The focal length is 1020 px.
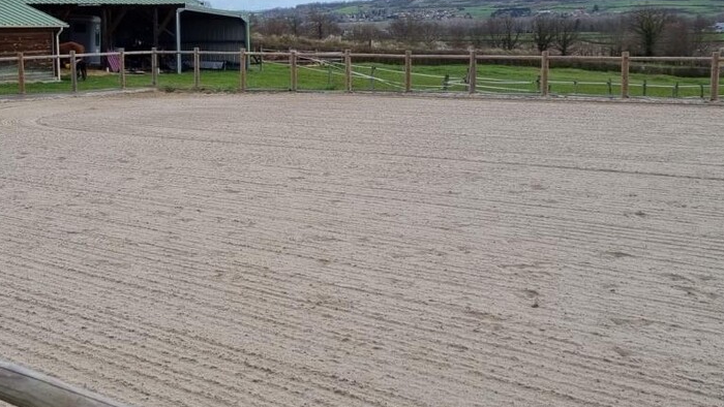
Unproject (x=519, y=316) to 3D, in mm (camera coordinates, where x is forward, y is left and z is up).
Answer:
(6120, -917, -662)

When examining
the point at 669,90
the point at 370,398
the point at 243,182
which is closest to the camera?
the point at 370,398

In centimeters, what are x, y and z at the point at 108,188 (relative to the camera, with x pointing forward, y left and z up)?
(1050, 266, 16)

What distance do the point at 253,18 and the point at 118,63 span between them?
1034 inches

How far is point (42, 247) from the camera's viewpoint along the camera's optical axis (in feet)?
25.6

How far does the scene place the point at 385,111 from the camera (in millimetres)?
20332

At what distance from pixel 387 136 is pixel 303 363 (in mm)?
10307

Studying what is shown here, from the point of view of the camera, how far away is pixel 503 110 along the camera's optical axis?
20.4m

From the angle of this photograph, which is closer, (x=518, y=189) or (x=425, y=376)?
(x=425, y=376)

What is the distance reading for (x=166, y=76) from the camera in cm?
3156

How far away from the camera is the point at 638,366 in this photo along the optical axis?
531 centimetres

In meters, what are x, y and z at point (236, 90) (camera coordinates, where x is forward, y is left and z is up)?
(26.27, 3.27, 2.95)

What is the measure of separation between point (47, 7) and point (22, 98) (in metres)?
10.8

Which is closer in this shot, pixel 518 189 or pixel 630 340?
pixel 630 340

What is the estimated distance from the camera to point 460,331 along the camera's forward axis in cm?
583

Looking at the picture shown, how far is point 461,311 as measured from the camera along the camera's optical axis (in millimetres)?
6198

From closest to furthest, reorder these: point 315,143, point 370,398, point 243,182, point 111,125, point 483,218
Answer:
point 370,398 < point 483,218 < point 243,182 < point 315,143 < point 111,125

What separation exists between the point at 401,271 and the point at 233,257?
1.27 m

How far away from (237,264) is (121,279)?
0.85 metres

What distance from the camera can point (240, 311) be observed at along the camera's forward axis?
6.16 meters

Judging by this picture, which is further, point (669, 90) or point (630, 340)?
point (669, 90)

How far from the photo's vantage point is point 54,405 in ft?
8.28

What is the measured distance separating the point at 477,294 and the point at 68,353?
2592 mm
